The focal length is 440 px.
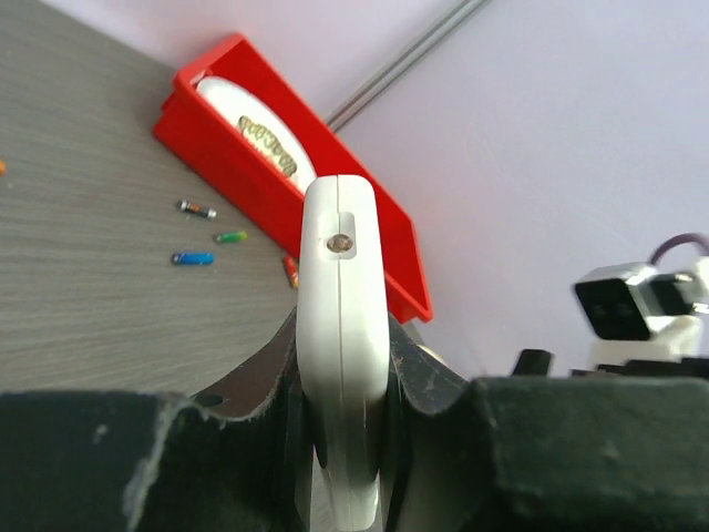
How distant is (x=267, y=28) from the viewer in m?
0.655

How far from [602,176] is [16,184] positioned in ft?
2.425

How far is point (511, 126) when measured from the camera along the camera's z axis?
0.749 m

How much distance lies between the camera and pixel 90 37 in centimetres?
47.9

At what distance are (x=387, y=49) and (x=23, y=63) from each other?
0.601 meters

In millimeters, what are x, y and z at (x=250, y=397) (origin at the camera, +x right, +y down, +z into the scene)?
(-18, 22, 75)

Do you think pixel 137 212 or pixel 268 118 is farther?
pixel 268 118

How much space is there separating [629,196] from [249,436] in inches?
29.96

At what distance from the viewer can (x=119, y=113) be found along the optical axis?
0.444 metres

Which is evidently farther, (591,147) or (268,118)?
(591,147)

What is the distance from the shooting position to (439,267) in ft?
2.640

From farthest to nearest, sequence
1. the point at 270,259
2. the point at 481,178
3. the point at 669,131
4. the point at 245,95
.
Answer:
the point at 481,178
the point at 669,131
the point at 245,95
the point at 270,259

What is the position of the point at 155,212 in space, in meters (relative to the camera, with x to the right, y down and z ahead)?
(-0.188, -0.053, 0.406)

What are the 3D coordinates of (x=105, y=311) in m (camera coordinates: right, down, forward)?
(-0.178, 0.031, 0.308)

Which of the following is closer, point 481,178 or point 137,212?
point 137,212

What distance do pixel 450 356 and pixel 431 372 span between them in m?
0.733

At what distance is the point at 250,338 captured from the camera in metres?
0.414

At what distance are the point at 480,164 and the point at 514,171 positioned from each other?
0.201 feet

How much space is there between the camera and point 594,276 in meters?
0.267

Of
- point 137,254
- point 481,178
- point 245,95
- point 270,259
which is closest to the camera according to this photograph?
point 137,254

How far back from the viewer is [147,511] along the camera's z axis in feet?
0.100

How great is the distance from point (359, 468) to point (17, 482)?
7.7 centimetres

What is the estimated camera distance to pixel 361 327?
7.7cm
